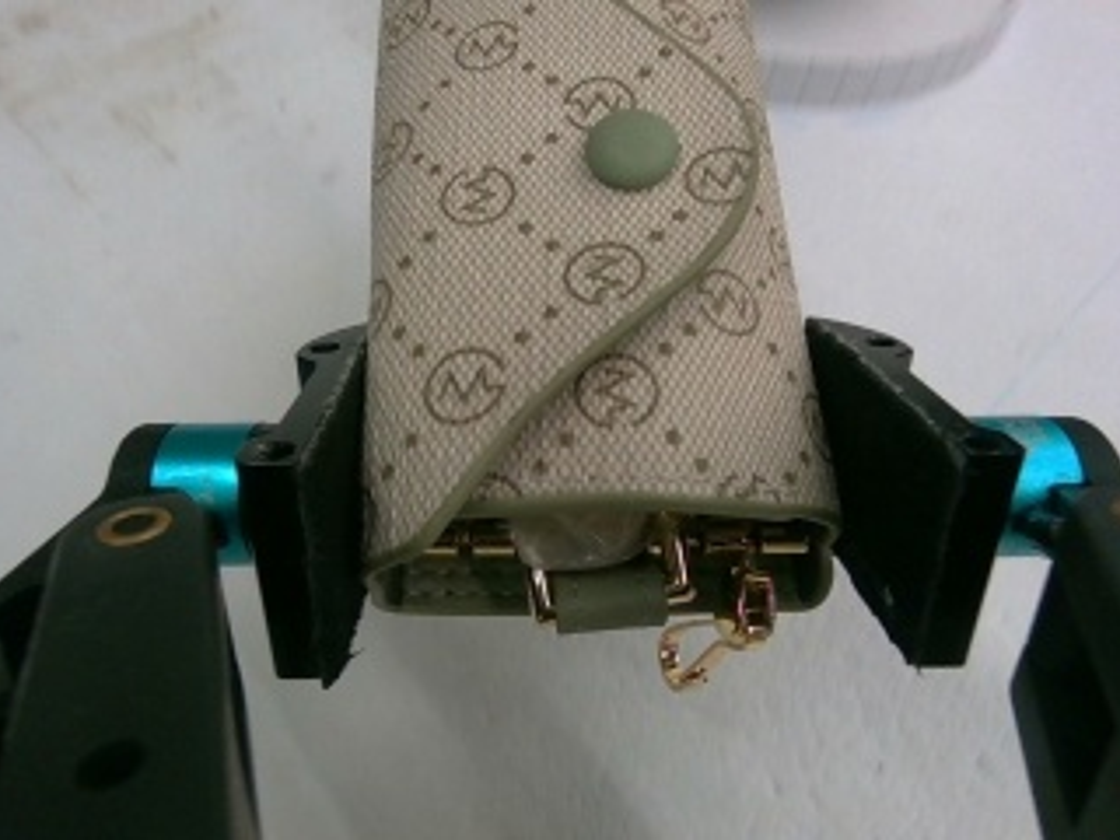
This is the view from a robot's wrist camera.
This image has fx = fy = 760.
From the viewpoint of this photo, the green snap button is 10 cm away.
